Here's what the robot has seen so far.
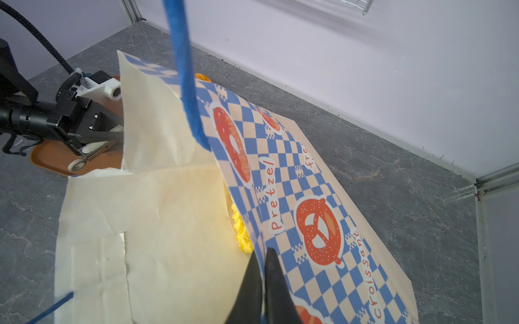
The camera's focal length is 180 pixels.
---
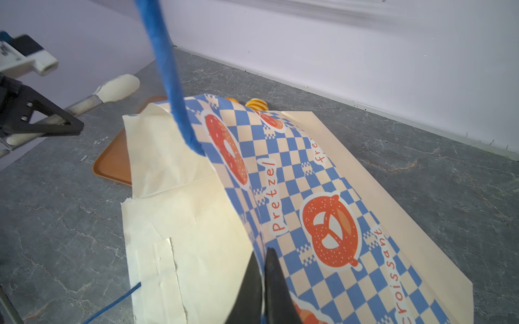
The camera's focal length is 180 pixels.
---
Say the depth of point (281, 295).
Looks like 0.064 m.

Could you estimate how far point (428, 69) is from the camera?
Point (428, 69) sits about 0.397 m away.

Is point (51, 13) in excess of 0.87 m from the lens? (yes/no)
No

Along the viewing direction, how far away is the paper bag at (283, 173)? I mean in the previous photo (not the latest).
0.176 m.

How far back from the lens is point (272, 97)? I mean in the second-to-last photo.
Roughly 0.519 m from the viewpoint.

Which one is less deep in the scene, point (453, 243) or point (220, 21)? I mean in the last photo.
Point (453, 243) is nearer the lens.

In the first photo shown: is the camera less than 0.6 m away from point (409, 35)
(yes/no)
Yes

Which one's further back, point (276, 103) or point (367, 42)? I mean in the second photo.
Point (276, 103), by depth.

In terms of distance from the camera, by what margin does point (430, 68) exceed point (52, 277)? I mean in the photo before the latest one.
0.082 m more distance.

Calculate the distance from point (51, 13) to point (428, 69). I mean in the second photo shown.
approx 0.952 m

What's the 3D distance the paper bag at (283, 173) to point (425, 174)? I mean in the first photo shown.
Roughly 0.457 m.

